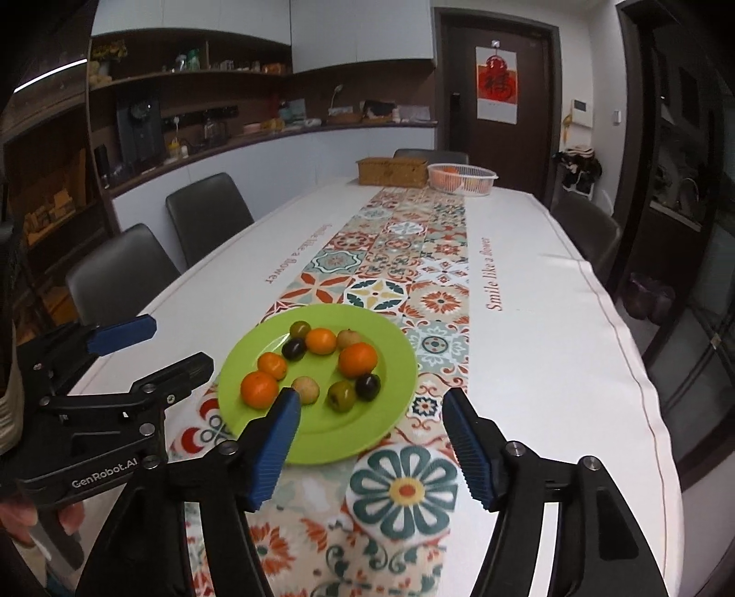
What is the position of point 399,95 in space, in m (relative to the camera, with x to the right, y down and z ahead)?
(0.212, -1.670, 1.657)

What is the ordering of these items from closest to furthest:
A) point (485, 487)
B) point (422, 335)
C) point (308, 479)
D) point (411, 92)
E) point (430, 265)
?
point (485, 487)
point (308, 479)
point (422, 335)
point (430, 265)
point (411, 92)

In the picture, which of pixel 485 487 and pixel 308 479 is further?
pixel 308 479

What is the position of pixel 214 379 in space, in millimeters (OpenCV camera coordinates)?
(-197, 78, 309)

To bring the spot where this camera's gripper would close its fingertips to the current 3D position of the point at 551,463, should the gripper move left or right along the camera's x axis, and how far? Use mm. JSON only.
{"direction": "right", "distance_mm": 58}

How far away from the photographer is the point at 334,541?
6.79 inches

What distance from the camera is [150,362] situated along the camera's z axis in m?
0.33

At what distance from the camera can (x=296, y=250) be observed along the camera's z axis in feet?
1.89

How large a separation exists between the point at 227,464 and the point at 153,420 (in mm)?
55

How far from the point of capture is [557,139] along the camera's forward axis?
4.942 feet

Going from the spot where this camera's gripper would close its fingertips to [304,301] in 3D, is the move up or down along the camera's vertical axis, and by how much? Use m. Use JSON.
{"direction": "up", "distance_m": 0.060}

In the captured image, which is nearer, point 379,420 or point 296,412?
point 296,412

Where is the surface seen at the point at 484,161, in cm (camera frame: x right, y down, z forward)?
(93.6, -128.7, 197.1)

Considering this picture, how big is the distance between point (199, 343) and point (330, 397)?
24.0cm

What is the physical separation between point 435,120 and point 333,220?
167.9cm

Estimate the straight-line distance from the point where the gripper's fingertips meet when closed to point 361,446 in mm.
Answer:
120

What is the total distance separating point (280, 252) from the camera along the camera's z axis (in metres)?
0.57

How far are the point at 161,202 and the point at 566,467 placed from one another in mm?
1258

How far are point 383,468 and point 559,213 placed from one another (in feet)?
2.88

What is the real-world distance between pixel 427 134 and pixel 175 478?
2055mm

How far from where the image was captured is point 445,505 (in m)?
0.19

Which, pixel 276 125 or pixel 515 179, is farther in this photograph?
pixel 515 179

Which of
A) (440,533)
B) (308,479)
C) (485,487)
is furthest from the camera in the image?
(308,479)

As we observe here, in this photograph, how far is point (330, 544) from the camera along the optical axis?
6.70 inches

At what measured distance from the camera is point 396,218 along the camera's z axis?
69.8 centimetres

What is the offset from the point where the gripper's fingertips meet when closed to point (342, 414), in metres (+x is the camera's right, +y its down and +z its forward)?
(-0.030, 0.059, 0.135)

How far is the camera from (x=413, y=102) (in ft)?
5.48
